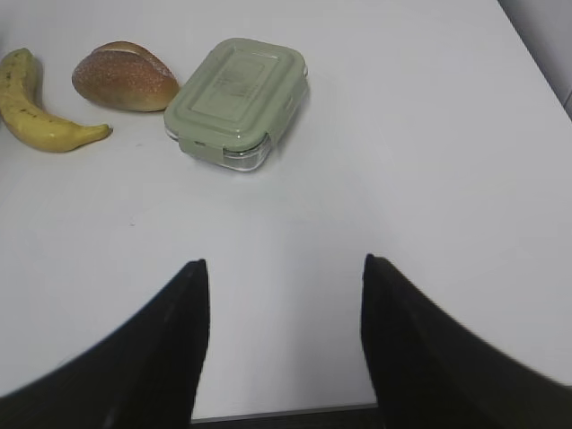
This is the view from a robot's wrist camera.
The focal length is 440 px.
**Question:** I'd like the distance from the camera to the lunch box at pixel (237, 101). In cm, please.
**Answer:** 40.5

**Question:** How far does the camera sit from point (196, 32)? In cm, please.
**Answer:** 56.7

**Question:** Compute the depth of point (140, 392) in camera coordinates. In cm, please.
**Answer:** 7.0

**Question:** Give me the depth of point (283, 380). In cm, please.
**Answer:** 32.5

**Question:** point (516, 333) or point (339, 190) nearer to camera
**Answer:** point (516, 333)

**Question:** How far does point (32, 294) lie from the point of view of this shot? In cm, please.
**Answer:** 37.8

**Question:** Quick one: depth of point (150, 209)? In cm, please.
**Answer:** 41.7

